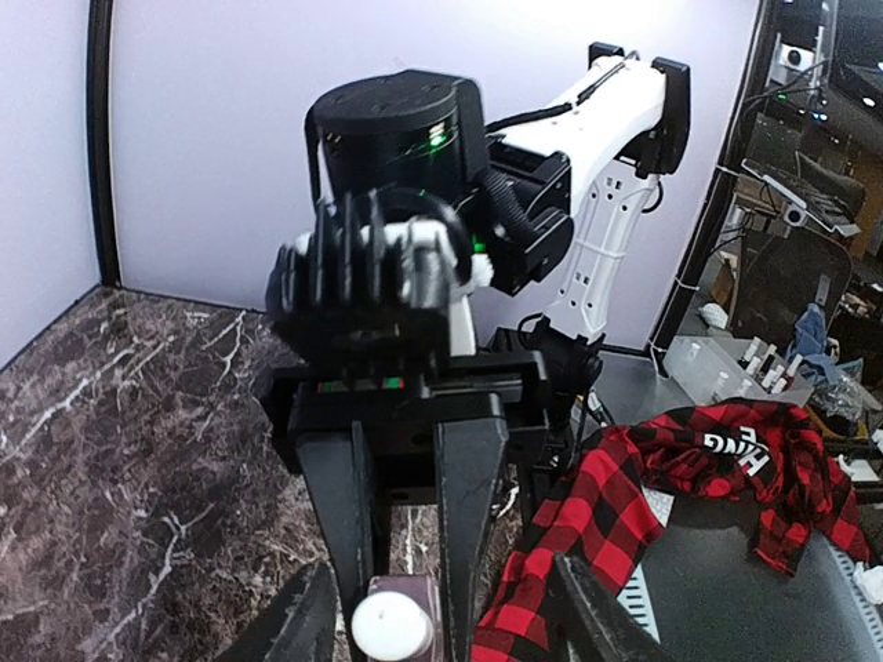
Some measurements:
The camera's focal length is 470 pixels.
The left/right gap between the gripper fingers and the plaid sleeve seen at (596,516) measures 16.3 cm right.
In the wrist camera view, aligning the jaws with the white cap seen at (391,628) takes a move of 1.0 cm left and 0.3 cm down.
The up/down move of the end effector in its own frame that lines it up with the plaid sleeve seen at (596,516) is 25.6 cm down.
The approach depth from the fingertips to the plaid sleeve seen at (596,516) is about 25.9 cm.
